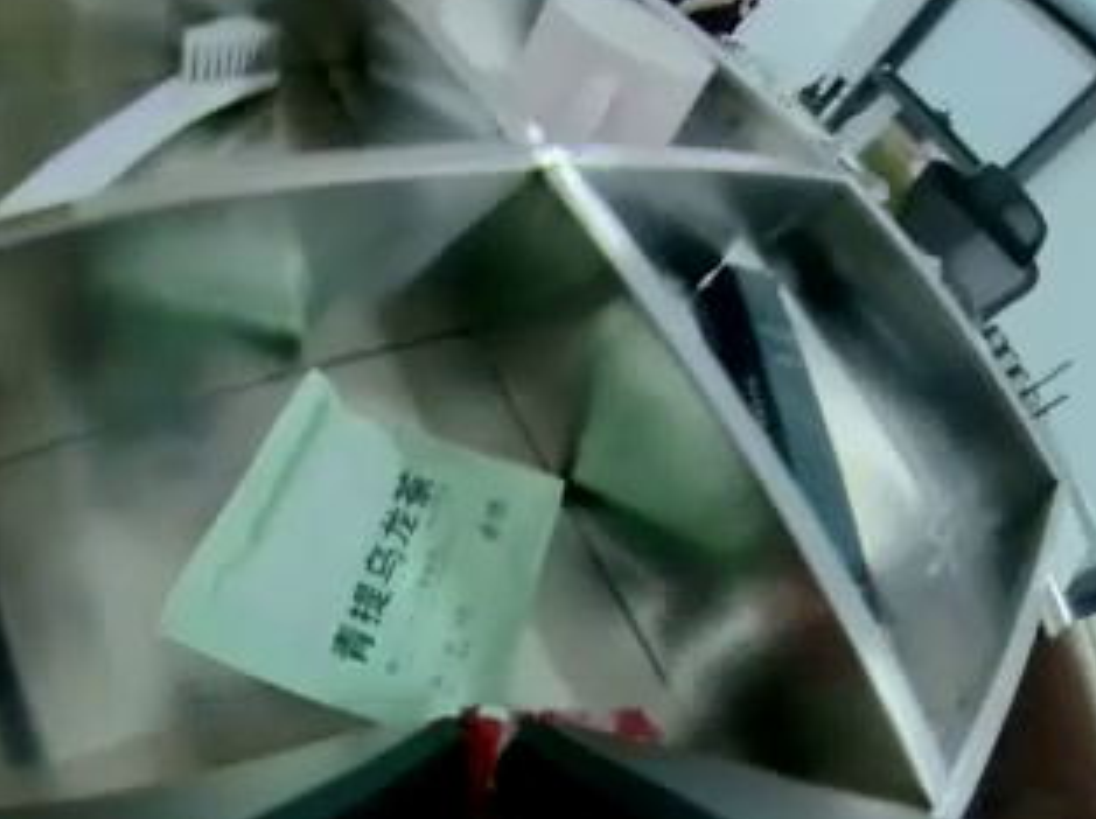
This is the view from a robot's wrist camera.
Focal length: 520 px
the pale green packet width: 9 cm.
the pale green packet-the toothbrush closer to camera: The pale green packet.
